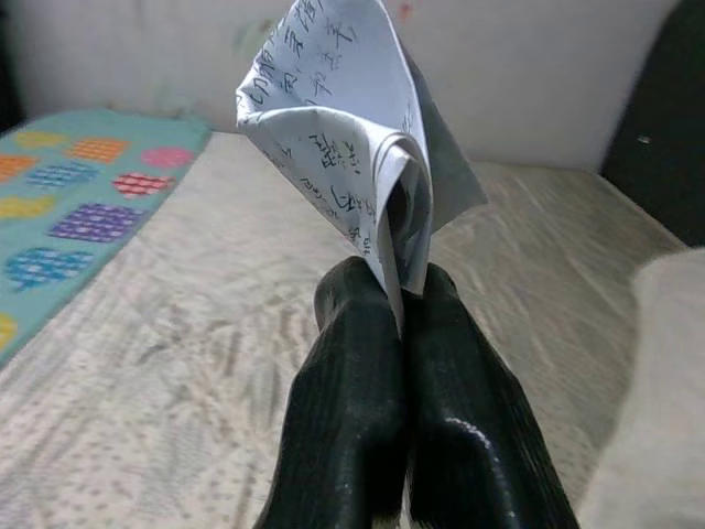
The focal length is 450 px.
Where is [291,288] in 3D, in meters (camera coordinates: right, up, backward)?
(-0.103, -0.045, -0.732)

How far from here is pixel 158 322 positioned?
0.634 metres

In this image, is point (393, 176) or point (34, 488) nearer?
point (393, 176)

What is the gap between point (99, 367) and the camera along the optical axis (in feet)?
1.824

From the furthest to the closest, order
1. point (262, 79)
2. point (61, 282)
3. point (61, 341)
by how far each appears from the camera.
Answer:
point (61, 282), point (61, 341), point (262, 79)

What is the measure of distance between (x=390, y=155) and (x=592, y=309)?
83.4cm

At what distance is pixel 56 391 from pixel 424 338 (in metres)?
0.595

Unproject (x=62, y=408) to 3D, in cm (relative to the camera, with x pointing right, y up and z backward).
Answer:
(-33.1, -16.7, -50.2)

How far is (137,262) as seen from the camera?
744mm

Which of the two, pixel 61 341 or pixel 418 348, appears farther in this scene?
pixel 61 341

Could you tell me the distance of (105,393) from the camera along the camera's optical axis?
1.718 ft

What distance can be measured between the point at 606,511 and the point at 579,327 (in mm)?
324

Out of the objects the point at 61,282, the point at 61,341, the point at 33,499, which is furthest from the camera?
the point at 61,282

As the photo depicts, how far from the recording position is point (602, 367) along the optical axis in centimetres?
66.2

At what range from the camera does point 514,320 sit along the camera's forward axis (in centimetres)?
73.3

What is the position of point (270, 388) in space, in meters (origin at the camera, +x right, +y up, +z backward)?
(-0.105, -0.159, -0.556)

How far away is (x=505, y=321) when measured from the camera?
72.7 cm

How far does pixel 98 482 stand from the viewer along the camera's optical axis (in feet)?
1.438

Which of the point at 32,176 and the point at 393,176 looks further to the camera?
the point at 32,176

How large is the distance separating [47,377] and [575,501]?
2.044 feet

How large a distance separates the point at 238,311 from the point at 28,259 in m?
0.365

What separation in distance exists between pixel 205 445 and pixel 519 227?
79.9 centimetres

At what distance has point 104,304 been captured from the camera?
0.652m
